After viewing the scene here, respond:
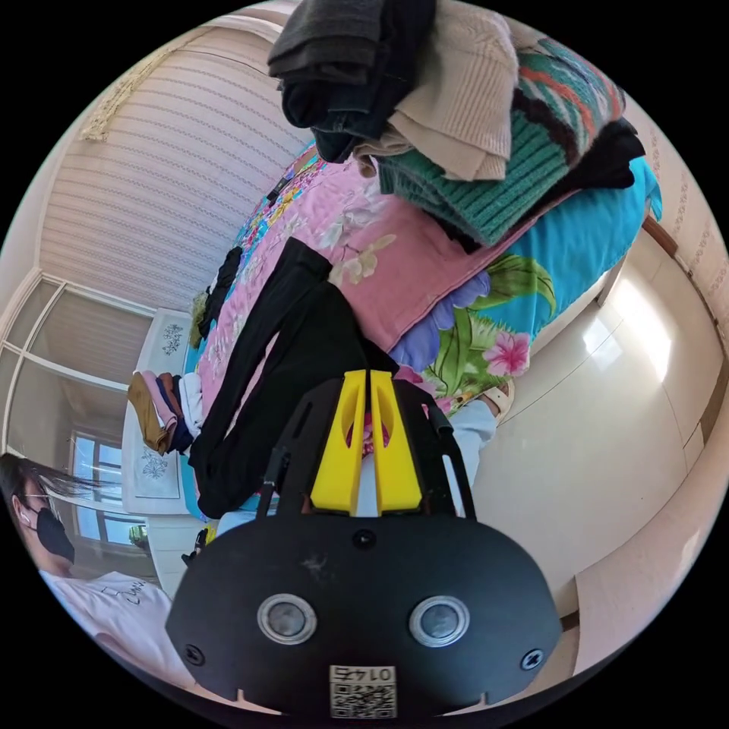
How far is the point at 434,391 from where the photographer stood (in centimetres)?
27.4

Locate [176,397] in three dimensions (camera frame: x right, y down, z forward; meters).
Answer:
(-0.975, 0.126, 0.834)

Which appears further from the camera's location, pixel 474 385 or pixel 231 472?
pixel 231 472

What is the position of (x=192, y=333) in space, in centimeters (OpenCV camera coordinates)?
(-146.0, -32.9, 142.5)

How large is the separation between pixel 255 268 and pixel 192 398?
2.421 ft

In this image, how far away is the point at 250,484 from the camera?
48.0cm

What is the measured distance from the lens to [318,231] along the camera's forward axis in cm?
45.2

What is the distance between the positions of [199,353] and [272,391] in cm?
150.0

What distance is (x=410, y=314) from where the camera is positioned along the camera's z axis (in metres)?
0.238

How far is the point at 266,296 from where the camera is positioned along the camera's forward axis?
52.5 cm

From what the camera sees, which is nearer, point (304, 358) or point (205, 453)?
point (304, 358)

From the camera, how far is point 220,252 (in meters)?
1.665

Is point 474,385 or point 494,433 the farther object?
point 494,433

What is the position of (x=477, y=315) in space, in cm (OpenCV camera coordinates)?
(12.4, -6.4, 21.4)

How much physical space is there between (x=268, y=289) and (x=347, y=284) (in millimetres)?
340

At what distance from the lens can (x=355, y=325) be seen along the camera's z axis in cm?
29.0

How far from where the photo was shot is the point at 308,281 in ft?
1.323

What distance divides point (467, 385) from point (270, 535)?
0.939ft

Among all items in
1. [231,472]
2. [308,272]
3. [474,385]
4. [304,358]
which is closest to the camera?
[474,385]

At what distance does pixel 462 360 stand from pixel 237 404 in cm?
57.5

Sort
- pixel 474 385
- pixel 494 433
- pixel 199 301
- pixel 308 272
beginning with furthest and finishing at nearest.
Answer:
pixel 199 301 → pixel 494 433 → pixel 308 272 → pixel 474 385

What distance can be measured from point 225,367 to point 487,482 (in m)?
1.061

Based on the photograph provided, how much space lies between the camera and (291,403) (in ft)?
1.166
